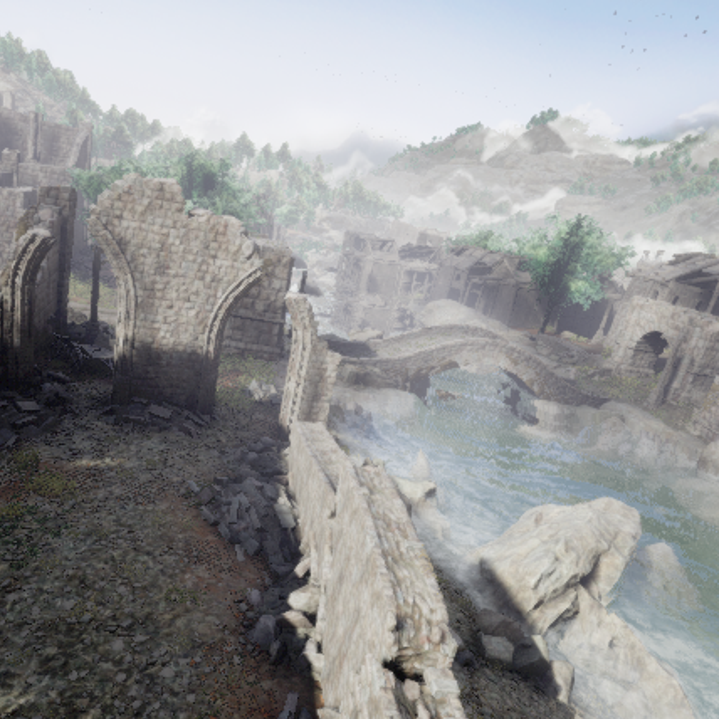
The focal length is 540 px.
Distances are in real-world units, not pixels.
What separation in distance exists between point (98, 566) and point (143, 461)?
4.99 metres

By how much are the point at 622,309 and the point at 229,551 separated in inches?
2080

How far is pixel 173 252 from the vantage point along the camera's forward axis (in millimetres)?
16980

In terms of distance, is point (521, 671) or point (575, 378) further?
point (575, 378)

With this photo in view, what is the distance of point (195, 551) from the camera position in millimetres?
11178

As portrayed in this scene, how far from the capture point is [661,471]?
30425mm

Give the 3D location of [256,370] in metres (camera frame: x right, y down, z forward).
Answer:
(-5.42, 0.63, 27.58)

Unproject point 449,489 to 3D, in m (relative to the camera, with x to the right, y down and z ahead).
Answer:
(3.69, 5.49, 22.46)

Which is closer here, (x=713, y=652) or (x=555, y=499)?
(x=713, y=652)

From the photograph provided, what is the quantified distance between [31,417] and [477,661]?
1361 centimetres

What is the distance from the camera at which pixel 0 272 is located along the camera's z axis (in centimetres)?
1583

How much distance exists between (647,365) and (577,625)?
35.3m

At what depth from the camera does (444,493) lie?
70.4 ft

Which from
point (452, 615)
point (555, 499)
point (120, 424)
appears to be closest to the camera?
point (452, 615)

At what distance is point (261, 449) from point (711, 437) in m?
29.7

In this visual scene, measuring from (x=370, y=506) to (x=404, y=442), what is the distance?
19311 millimetres

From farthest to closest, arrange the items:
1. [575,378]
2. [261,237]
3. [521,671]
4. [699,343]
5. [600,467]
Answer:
[575,378] → [699,343] → [261,237] → [600,467] → [521,671]

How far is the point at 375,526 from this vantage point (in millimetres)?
8131

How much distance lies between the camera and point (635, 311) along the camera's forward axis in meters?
43.3

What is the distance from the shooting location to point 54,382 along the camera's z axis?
19.1 m

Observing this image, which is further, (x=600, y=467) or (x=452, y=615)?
(x=600, y=467)

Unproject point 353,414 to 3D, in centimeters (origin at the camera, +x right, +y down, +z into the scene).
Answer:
(-37, 282, 2709)

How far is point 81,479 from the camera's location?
13.0 meters
